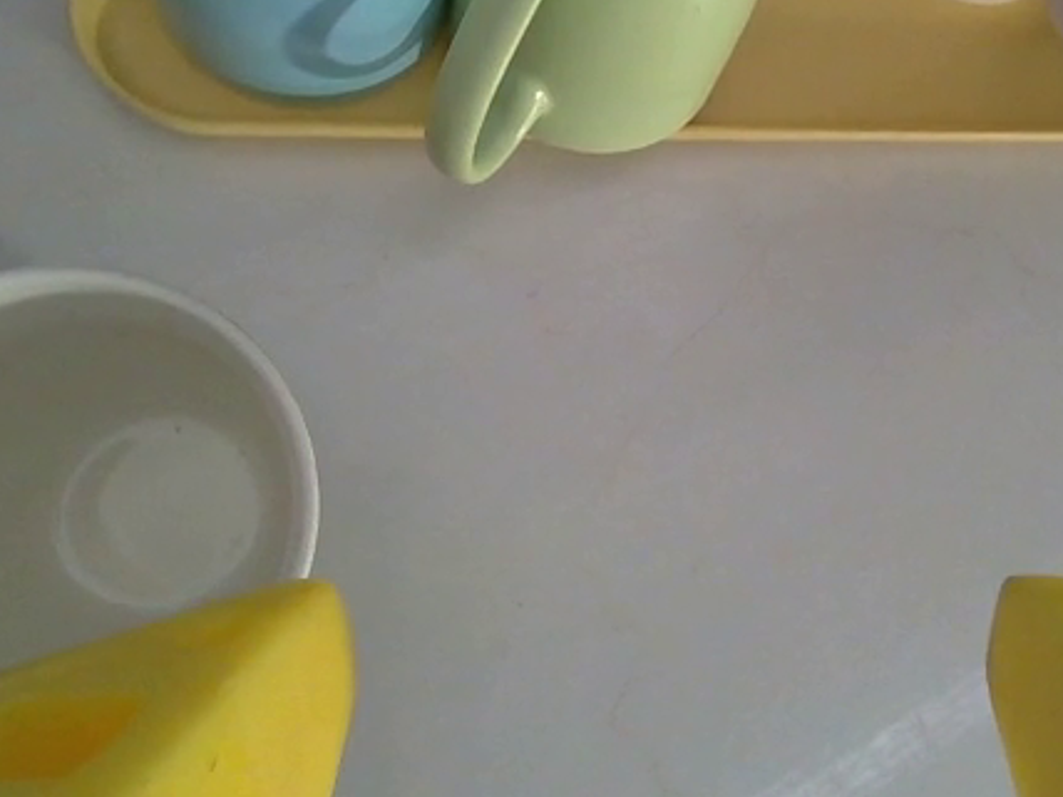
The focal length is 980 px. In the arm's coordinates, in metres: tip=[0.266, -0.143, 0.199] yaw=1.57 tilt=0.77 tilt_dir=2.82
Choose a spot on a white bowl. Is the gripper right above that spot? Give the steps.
White bowl: pixel (68, 468)
Spot straight below the gripper: (469, 573)
Offset right in the image ≈ -0.100 m
Offset up in the image ≈ 0.027 m
Image right, in the arm's axes = (cos(yaw), sin(yaw)) = (cos(1.57), sin(1.57)) = (0.001, 1.000)
Image up, in the arm's axes = (-sin(yaw), cos(yaw)) = (-1.000, 0.001)
Move = offset right · image right + offset up · image up = -0.100 · (0.001, 1.000) + 0.027 · (-1.000, 0.001) = (-0.027, -0.100) m
Target = tip + move = (0.266, -0.143) + (-0.027, -0.100) = (0.239, -0.243) m
Length of the move = √((-0.027)² + (-0.100)²) = 0.104 m
Lined up (within 0.02 m)? 0.104 ≥ 0.02, so no
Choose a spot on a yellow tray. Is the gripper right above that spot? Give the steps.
Yellow tray: pixel (850, 115)
Spot straight below the gripper: (469, 573)
Offset right in the image ≈ 0.119 m
Offset up in the image ≈ 0.144 m
Image right, in the arm's axes = (cos(yaw), sin(yaw)) = (cos(1.57), sin(1.57)) = (0.001, 1.000)
Image up, in the arm's axes = (-sin(yaw), cos(yaw)) = (-1.000, 0.001)
Move = offset right · image right + offset up · image up = 0.119 · (0.001, 1.000) + 0.144 · (-1.000, 0.001) = (-0.144, 0.119) m
Target = tip + move = (0.266, -0.143) + (-0.144, 0.119) = (0.122, -0.024) m
Length of the move = √((-0.144)² + 0.119²) = 0.187 m
Lined up (within 0.02 m)? 0.187 ≥ 0.02, so no
